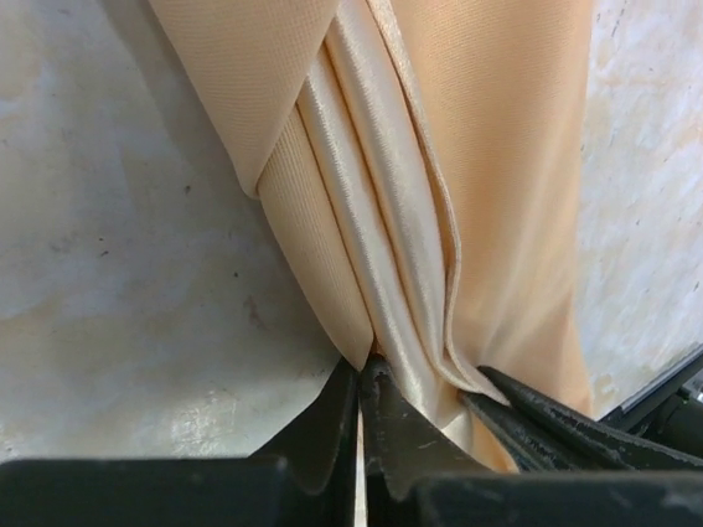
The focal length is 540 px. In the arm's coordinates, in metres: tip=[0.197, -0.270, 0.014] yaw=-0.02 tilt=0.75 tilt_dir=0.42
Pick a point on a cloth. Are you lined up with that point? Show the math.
Cloth: pixel (393, 106)
Spot straight below the gripper: (351, 359)
Error right in the picture ≈ 0.001 m
Error up in the picture ≈ 0.072 m
Picture right, in the arm's axes = (cos(yaw), sin(yaw)) = (cos(-0.02), sin(-0.02)) = (1.000, -0.020)
Picture up, in the arm's axes = (-sin(yaw), cos(yaw)) = (0.020, 1.000)
Move = error right * picture right + error up * picture up = 0.001 * (1.000, -0.020) + 0.072 * (0.020, 1.000) = (0.002, 0.072) m
New position = tip + move = (0.197, -0.270) + (0.002, 0.072) = (0.199, -0.198) m
Length of the move = sqrt(0.002^2 + 0.072^2) = 0.072 m
Lined up (within 0.02 m)? 0.072 >= 0.02, so no
